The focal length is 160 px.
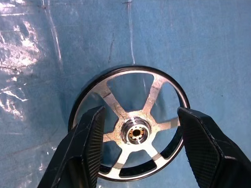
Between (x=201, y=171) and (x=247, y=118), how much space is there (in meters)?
0.188

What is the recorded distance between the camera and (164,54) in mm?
139

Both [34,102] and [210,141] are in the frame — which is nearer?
[210,141]

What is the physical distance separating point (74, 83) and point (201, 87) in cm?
12.8

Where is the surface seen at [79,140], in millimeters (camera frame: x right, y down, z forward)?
(-20, 20, 67)

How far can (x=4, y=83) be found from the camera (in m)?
0.094

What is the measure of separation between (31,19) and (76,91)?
0.173ft

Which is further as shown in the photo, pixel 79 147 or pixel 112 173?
pixel 112 173

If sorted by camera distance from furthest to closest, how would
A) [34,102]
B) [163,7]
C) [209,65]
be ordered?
[209,65] > [163,7] > [34,102]

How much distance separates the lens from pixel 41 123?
0.104 metres

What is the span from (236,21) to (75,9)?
182 mm

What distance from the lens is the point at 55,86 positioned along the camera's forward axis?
0.345 ft

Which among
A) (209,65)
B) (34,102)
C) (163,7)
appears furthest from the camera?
(209,65)

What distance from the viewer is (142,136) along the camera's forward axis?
110 millimetres

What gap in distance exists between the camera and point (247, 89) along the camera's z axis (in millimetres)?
205

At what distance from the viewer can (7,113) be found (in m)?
0.096

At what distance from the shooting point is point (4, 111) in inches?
3.74

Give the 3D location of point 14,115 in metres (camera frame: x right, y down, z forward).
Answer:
(-0.069, 0.013, 0.097)

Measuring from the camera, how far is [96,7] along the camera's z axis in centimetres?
11.2

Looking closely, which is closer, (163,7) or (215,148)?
(215,148)

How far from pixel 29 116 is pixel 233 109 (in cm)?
21.6

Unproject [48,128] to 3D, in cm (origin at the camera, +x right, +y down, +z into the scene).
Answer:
(-5.2, 2.4, 10.6)

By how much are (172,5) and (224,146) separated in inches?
4.97
